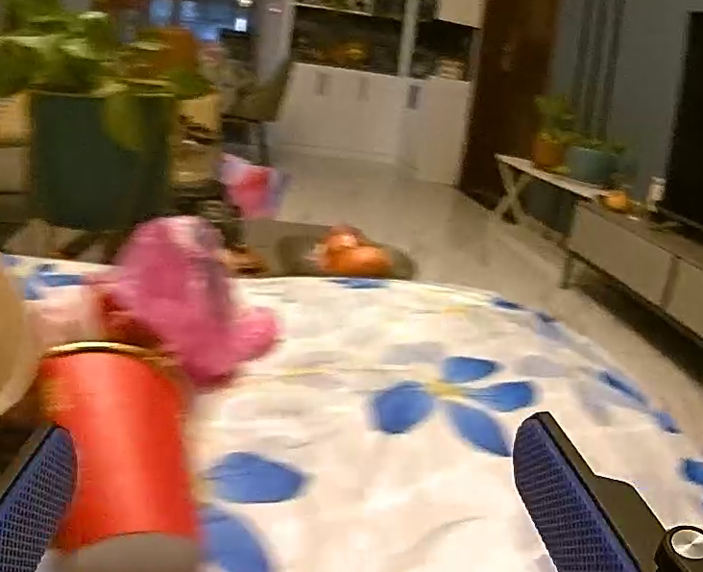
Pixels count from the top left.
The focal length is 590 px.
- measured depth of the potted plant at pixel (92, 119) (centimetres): 54.3
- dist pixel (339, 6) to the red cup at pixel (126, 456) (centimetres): 503.6
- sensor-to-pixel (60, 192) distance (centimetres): 57.7
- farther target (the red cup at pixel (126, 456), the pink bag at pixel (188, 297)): pink bag
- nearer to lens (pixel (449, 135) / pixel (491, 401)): pixel (491, 401)
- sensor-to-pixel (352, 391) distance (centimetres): 32.4
